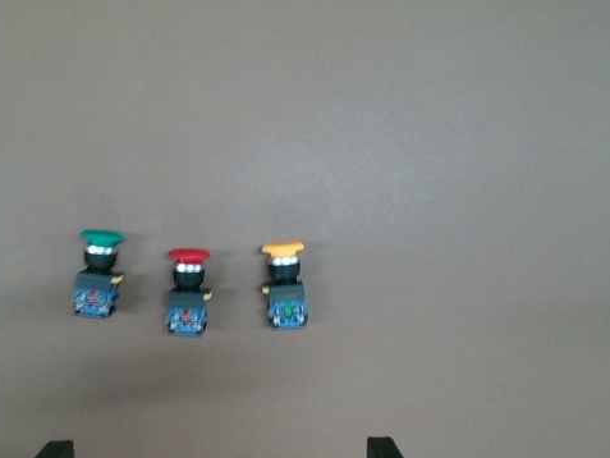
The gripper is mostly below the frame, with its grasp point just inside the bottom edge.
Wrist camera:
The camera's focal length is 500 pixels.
**In the wrist-mounted camera's picture, how far above or below the tool's aim does the yellow cap seen at [285, 248] appear (centimetres)?**
Up by 4.3 centimeters.

**How far does the arm still need to advance before the fingertips are even with the yellow cap seen at [285, 248] (centimetres)?**
28.7 centimeters.

**The yellow cap seen at [285, 248] — left of the gripper or not?**
No.

